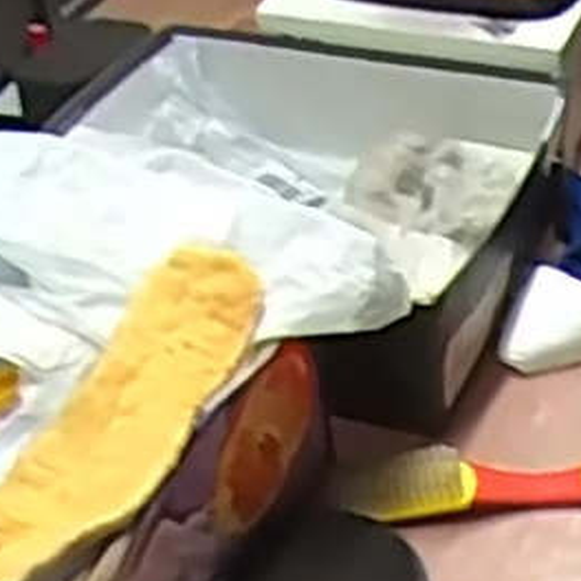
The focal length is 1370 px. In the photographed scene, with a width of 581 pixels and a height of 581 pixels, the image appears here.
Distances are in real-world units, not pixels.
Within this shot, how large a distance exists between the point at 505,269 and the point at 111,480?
0.31 m

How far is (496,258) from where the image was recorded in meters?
0.80

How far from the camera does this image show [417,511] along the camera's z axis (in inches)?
28.17

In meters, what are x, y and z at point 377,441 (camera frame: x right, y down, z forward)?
(0.049, 0.085, 0.771)

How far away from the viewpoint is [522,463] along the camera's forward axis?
2.462 feet

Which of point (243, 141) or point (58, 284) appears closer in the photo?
point (58, 284)

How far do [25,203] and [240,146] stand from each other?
32.8 cm

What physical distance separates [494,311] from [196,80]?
0.31 m

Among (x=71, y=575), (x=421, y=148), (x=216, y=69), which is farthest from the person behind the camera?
(x=216, y=69)

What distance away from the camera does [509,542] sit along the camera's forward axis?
0.70 meters

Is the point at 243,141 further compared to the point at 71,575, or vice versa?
the point at 243,141

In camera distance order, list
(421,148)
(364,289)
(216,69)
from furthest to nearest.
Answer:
(216,69)
(421,148)
(364,289)

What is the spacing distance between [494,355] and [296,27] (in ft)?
0.93

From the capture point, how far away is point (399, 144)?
34.95 inches

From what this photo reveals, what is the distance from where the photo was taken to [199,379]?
2.010 feet

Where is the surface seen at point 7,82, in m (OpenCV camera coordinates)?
(-0.193, -0.142, 0.965)

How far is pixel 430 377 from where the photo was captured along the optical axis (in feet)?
2.45

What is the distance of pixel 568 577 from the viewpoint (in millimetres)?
686

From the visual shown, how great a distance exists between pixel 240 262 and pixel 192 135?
0.32 m

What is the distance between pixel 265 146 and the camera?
3.245 ft

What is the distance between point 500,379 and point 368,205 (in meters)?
0.16

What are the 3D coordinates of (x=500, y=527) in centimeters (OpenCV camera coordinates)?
(11.0, 12.4, 70.9)

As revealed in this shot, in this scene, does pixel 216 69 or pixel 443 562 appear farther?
pixel 216 69
